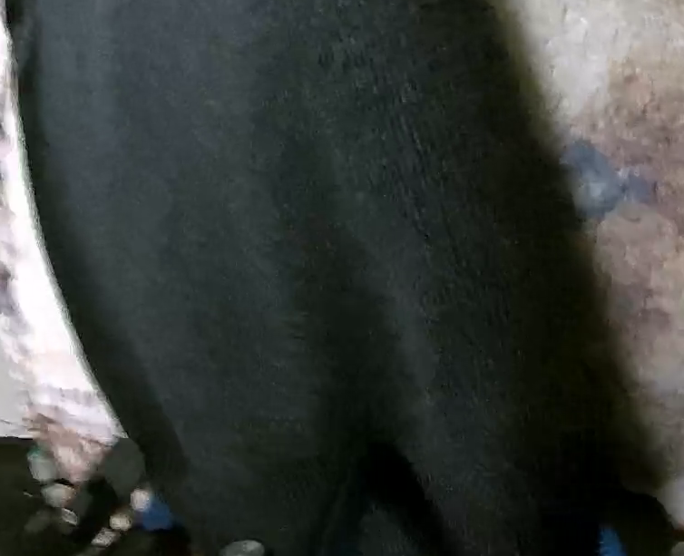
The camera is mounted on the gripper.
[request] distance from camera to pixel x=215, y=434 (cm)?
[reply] Roughly 17.9 cm
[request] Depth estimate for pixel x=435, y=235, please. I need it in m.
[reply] Roughly 0.094 m
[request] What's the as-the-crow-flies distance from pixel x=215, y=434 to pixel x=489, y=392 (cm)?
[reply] Roughly 11.4 cm
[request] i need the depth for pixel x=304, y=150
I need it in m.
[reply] Roughly 0.115 m
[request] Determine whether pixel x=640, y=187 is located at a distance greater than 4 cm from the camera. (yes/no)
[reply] Yes
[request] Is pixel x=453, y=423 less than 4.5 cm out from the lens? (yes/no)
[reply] No
